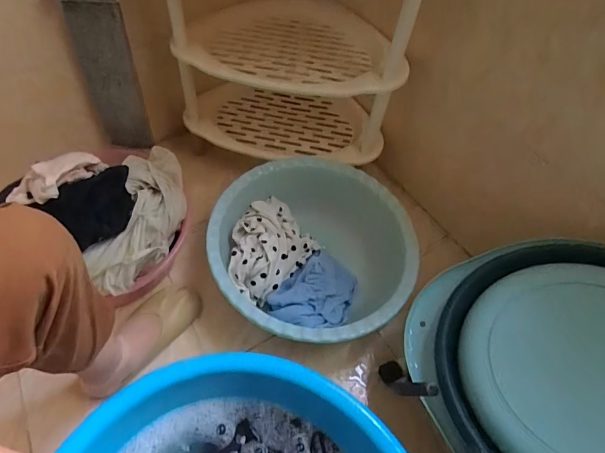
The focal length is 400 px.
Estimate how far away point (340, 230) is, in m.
0.710
